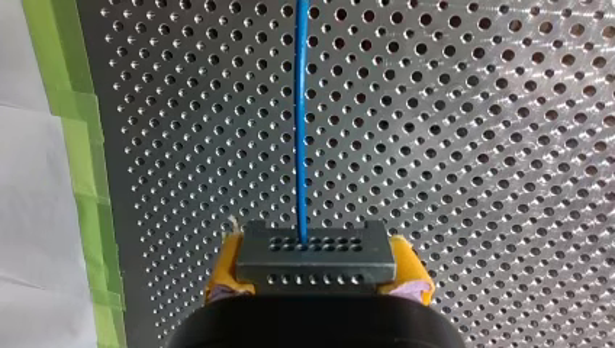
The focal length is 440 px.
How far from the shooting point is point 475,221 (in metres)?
0.375

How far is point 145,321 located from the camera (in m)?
0.516

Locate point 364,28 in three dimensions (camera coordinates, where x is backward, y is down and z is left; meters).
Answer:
(-0.319, -0.115, -0.040)

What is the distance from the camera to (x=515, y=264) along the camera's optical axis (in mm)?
387

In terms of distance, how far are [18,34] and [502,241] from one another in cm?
45.3

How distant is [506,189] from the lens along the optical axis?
1.168ft

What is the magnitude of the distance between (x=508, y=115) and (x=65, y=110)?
37.9cm

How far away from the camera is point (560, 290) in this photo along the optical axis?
1.280 ft

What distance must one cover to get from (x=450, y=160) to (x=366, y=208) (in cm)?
8.3

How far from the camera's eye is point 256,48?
0.342 m

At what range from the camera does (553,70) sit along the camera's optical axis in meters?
0.309

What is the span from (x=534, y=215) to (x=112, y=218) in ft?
1.308

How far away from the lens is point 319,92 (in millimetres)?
348

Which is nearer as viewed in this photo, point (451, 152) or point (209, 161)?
point (451, 152)

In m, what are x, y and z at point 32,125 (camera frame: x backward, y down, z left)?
(-0.417, -0.058, 0.263)

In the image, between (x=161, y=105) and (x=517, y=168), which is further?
(x=161, y=105)

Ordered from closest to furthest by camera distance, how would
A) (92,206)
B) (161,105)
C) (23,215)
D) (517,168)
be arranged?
(517,168) < (161,105) < (92,206) < (23,215)

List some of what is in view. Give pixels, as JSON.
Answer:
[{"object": "connector", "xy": [315, 261]}]
